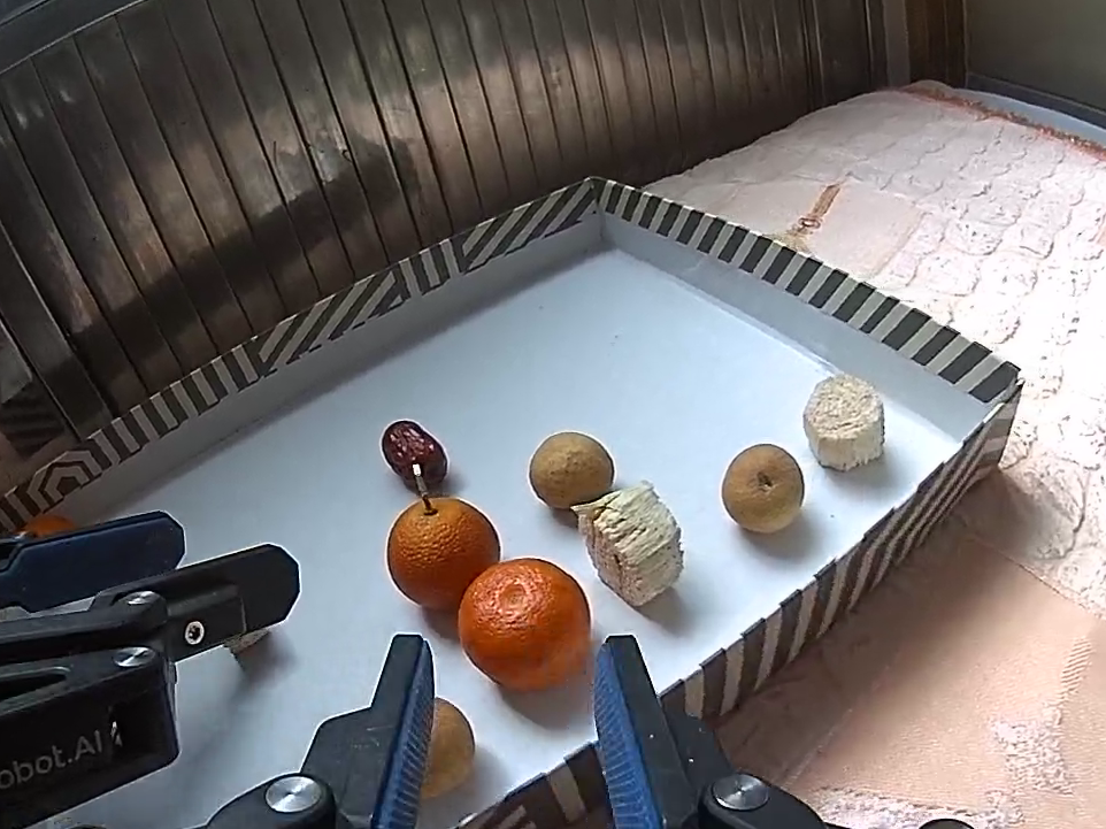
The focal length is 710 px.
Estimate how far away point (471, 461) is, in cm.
24.8
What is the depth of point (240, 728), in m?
0.190
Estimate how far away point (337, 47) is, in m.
0.307
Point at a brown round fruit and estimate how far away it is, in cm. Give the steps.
Pixel: (760, 490)
Endpoints: (743, 528), (783, 448)
Size in the image = √((783 − 743)² + (528 − 448)²) = 89 px
True size ≈ 2.5 cm
Depth = focal length × true size / size in the image = 710 × 2.5 / 89 = 19.9 cm
